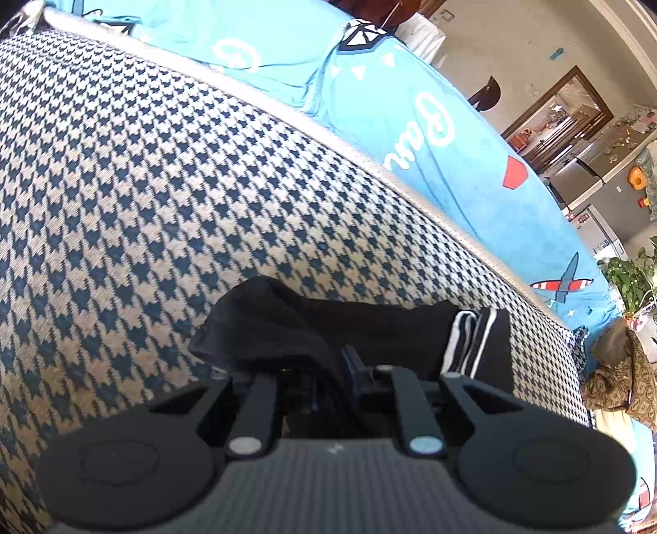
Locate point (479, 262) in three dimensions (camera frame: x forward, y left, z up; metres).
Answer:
(0.490, -0.251, 0.037)

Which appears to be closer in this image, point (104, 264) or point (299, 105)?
point (104, 264)

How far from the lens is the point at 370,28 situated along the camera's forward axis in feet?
1.06

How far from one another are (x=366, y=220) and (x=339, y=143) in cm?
13.0

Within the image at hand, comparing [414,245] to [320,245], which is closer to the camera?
[320,245]

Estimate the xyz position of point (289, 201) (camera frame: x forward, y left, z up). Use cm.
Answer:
(29.5, 4.5, 8.1)

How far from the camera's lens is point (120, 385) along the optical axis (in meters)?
0.14

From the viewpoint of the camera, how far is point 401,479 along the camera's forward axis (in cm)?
5.0

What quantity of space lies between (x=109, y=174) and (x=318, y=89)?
0.950 ft

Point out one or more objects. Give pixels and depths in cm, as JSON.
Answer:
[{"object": "houndstooth cushion", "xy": [164, 185], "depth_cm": 22.6}]

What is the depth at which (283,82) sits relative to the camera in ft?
1.16

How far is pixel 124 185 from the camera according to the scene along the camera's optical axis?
204mm

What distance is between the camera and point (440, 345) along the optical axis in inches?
11.23

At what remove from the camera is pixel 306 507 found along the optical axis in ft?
0.14

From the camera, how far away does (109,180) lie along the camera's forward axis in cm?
19.7

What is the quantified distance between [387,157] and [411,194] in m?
0.07

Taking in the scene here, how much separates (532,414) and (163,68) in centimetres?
49.5

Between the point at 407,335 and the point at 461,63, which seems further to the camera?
the point at 461,63
